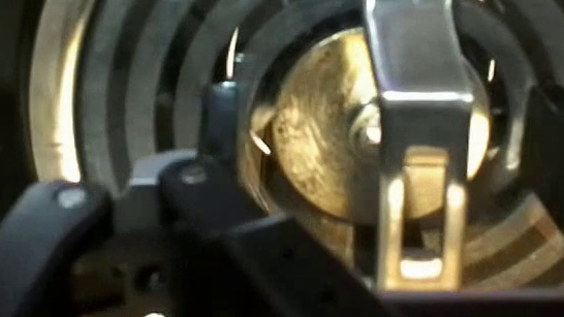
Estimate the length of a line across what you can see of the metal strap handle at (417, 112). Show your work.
True size ≈ 1.8 cm
Edges: (380, 114), (474, 109)
Apparent size = √((474 − 380)² + (114 − 109)²) = 94 px
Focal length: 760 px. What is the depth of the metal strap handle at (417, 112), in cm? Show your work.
Distance from the camera = focal length × true size ÷ apparent size = 760 × 1.8 ÷ 94 = 14.6 cm
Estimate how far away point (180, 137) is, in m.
0.19
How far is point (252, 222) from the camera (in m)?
0.10
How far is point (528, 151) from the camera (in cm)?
17.4
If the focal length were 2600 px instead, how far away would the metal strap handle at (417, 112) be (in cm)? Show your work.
Distance from the camera = focal length × true size ÷ apparent size = 2600 × 1.8 ÷ 94 = 49.8 cm
